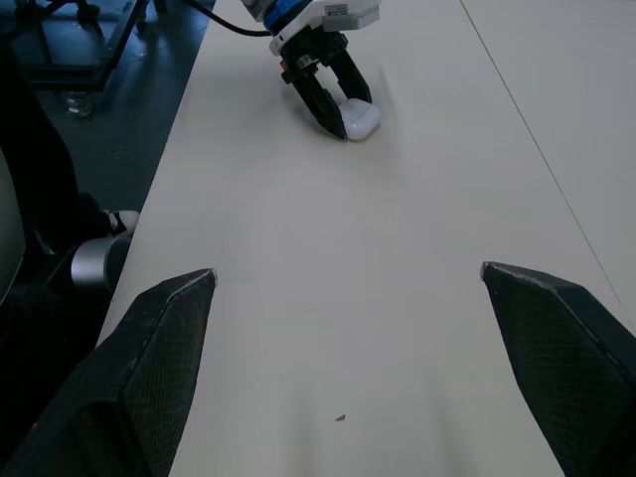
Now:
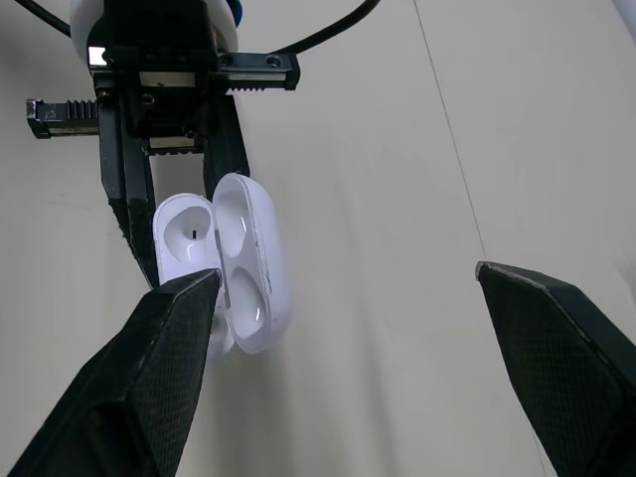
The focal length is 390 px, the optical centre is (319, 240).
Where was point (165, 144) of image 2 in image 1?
moved
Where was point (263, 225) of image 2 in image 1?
moved
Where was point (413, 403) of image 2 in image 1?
hidden
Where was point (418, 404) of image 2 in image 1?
hidden
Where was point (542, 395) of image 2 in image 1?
on the gripper
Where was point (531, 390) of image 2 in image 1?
on the gripper
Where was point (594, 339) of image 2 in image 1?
on the gripper
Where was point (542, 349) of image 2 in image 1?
on the gripper
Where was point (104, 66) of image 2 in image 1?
moved
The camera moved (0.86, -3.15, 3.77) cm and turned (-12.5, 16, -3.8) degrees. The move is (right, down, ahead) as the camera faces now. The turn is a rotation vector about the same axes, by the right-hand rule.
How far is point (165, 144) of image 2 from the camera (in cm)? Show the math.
Match in image 1: it moved, so can't triangulate
Depth ≈ 14.8 cm
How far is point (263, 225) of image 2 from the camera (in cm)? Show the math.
Match in image 1: it moved, so can't triangulate
Depth ≈ 10.4 cm
